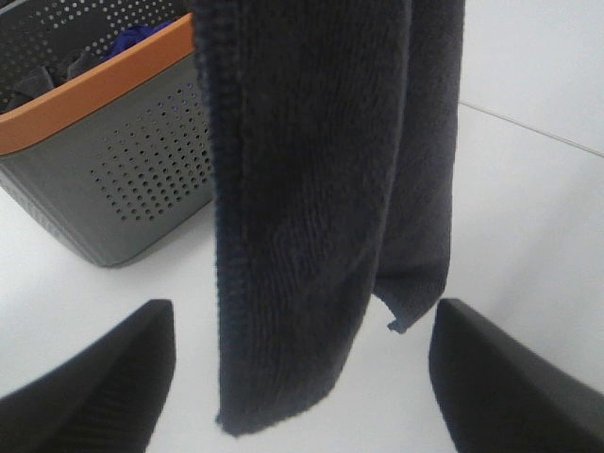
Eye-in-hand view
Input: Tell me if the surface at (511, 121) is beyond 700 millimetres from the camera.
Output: No.
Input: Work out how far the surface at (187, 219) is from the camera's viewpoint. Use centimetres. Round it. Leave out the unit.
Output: 47
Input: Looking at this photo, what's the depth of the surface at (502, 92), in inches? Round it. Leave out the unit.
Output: 21
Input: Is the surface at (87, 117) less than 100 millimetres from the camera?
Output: No.
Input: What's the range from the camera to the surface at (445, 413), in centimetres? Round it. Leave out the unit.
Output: 11
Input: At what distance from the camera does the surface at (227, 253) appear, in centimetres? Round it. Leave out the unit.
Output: 8
